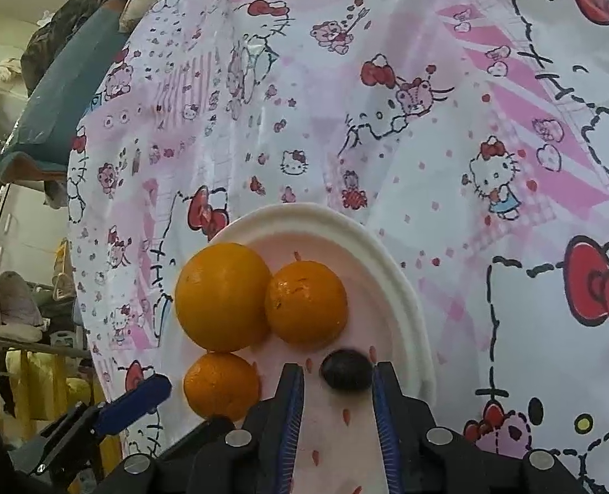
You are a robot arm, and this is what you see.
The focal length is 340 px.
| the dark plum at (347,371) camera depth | 6.1 inches |
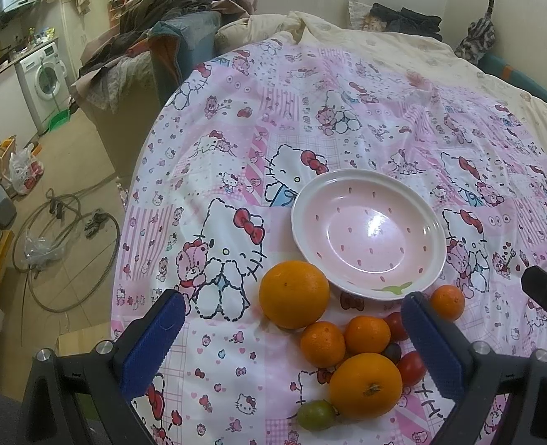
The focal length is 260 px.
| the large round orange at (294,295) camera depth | 8.2 inches |
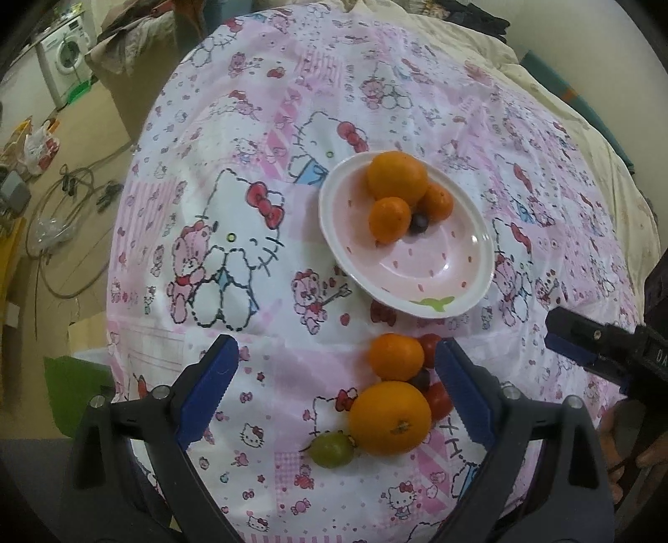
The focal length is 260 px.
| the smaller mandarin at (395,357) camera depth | 7.1 inches |
